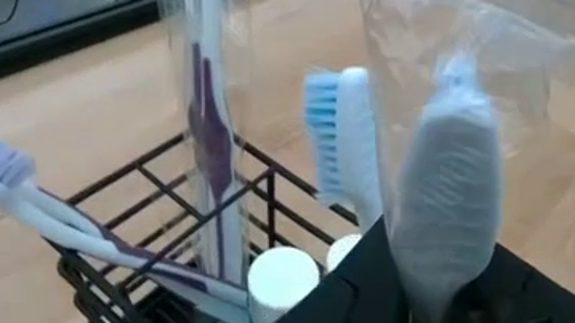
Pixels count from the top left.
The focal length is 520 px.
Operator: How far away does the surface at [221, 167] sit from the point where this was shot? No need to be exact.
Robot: 203 mm
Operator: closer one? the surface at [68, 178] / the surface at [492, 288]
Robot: the surface at [492, 288]
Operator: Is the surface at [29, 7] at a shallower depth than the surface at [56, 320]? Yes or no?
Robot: no
